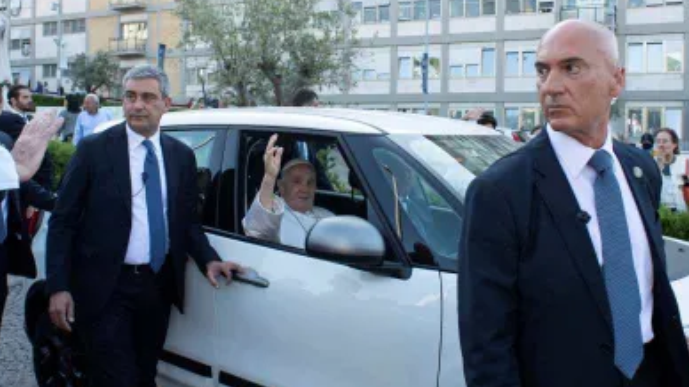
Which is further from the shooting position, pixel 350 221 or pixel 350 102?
pixel 350 102

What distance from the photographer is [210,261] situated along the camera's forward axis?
3.50 metres

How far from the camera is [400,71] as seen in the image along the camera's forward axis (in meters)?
43.0

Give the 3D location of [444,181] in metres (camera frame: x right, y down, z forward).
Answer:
(0.40, -0.05, 3.08)

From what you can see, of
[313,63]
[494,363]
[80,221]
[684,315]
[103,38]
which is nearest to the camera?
[494,363]

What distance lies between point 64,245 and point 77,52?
190 ft

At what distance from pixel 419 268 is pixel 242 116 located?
153 centimetres

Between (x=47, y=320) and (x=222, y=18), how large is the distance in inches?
1220

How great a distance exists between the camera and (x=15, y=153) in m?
2.56

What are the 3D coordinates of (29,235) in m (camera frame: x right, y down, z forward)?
(-1.73, 0.23, 4.24)

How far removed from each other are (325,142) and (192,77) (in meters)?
47.6

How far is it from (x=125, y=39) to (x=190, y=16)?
68.9 ft

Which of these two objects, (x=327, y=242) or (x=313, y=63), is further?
(x=313, y=63)

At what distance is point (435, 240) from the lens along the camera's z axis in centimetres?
293

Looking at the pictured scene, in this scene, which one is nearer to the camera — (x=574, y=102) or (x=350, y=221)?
(x=574, y=102)

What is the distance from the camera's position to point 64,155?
440 inches

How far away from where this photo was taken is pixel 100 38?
182ft

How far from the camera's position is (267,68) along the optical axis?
3396 cm

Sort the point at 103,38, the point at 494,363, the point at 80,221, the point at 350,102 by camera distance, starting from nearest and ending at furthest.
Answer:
1. the point at 494,363
2. the point at 80,221
3. the point at 350,102
4. the point at 103,38

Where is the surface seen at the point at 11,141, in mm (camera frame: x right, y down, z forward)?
(-1856, -292, 4308)

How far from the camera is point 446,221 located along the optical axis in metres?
2.98

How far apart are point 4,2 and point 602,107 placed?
6732 cm

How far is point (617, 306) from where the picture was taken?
1847 millimetres
